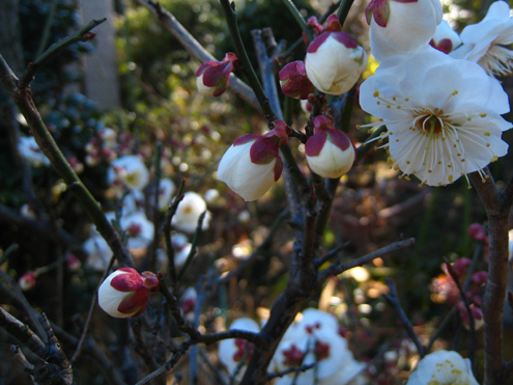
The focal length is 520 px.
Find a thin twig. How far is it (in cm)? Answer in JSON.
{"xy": [402, 315], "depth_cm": 12.6}
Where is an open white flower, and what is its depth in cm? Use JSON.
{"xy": [437, 114], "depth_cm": 9.8}
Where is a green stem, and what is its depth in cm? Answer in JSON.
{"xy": [232, 24], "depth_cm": 8.3}
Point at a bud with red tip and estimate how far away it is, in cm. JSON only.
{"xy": [400, 12], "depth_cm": 7.9}
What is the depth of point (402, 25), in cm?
8.0
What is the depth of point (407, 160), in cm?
10.2
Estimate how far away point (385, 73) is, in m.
0.087
